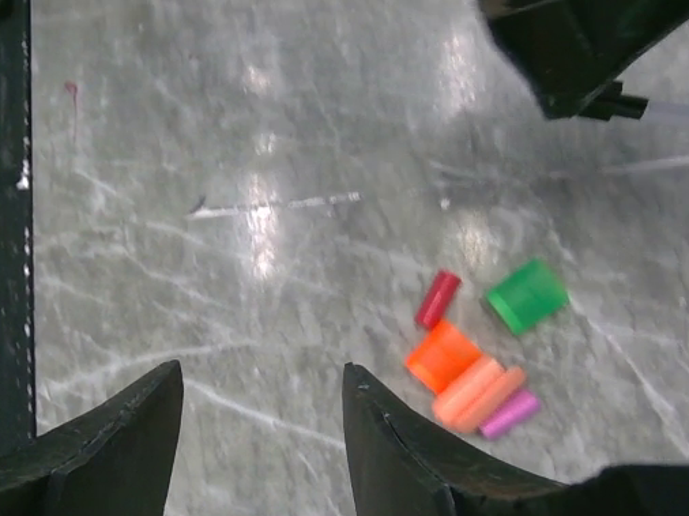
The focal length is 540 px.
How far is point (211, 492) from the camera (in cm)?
30.6
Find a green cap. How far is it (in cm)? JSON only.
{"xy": [533, 293], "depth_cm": 25.7}
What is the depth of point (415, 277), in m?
0.284
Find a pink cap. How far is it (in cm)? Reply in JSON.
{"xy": [523, 405], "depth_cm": 25.7}
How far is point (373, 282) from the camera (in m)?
0.289
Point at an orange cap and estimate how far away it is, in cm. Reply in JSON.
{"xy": [445, 354], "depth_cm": 26.6}
